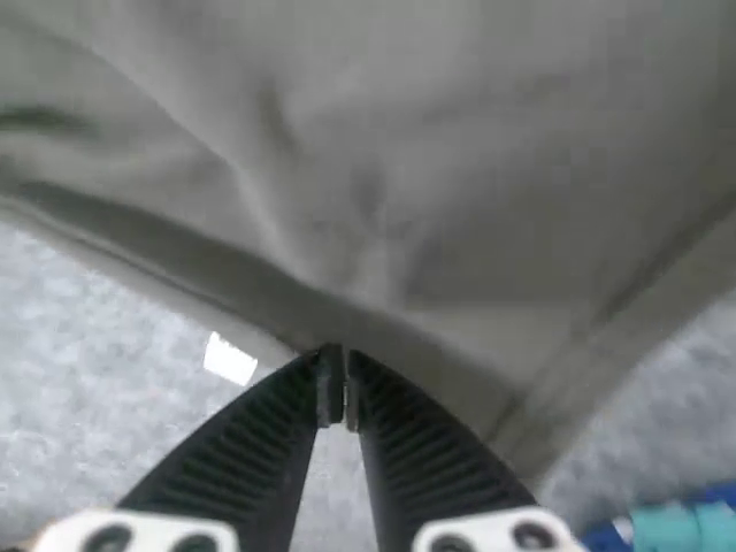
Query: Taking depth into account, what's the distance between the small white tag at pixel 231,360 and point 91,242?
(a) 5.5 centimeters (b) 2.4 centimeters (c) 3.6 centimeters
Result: (a) 5.5 centimeters
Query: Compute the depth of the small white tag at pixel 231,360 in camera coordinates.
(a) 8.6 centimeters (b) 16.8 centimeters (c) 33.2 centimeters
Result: (b) 16.8 centimeters
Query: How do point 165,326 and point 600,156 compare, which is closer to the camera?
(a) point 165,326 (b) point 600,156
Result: (b) point 600,156
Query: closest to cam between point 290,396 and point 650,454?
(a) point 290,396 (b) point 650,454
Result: (a) point 290,396
